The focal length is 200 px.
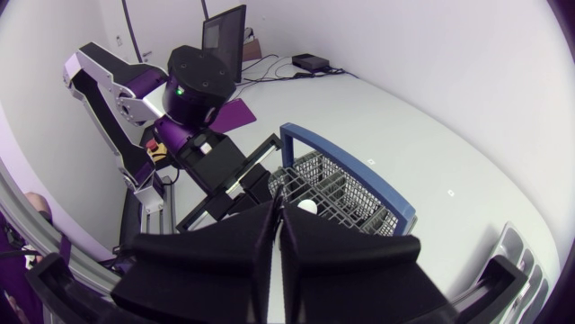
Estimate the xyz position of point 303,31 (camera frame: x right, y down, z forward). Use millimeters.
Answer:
(159, -799, 1193)

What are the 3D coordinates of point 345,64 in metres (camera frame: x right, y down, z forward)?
(0.349, -0.461, 0.971)

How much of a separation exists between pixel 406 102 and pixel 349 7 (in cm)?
50.5

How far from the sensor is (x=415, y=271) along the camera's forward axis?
1.37 inches

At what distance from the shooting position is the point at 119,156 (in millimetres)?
334

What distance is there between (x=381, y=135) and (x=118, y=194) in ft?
6.675

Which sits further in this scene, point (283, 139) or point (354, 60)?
point (354, 60)

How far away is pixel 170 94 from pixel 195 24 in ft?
8.756

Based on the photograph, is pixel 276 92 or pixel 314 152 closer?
pixel 314 152

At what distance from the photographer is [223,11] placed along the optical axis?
212.7 centimetres

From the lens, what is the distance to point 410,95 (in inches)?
26.44

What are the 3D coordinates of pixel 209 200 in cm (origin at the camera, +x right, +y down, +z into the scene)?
(-7.4, 5.2, 20.6)

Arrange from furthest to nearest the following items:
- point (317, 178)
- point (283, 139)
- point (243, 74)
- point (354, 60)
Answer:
point (243, 74)
point (354, 60)
point (317, 178)
point (283, 139)

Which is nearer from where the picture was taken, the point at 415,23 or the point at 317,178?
the point at 317,178

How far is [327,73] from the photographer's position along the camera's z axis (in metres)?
0.992

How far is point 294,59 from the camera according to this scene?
3.803 ft

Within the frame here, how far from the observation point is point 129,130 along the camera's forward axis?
2018 mm

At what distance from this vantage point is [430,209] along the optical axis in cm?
34.5

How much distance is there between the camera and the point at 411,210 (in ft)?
0.497

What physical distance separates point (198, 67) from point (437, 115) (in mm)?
775

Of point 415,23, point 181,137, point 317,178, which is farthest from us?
point 415,23

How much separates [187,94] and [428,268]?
0.448 metres

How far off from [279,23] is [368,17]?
0.977 meters
